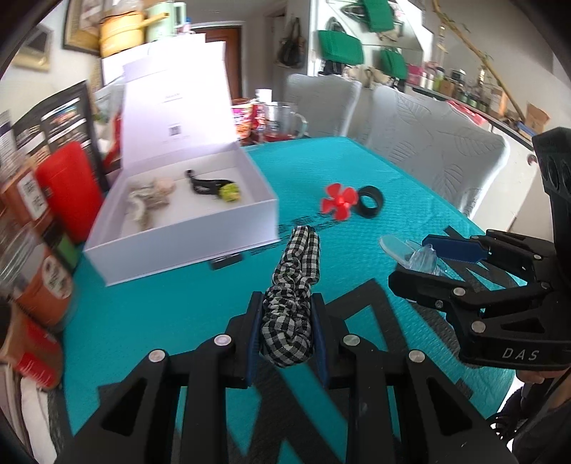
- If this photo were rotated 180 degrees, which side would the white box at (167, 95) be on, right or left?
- Right
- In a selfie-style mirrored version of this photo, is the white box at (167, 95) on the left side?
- No
